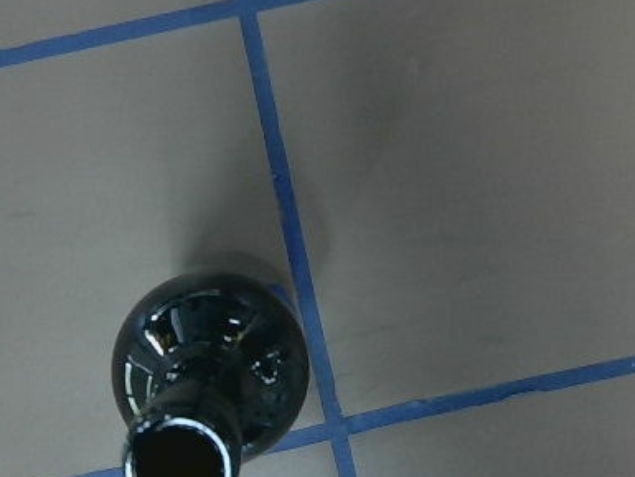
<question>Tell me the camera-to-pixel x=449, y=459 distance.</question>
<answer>43.7 centimetres</answer>
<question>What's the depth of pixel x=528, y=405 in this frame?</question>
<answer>43.7 centimetres</answer>
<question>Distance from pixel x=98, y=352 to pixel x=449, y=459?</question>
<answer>20.8 centimetres</answer>
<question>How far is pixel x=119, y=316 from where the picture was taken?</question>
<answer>42.3 centimetres</answer>
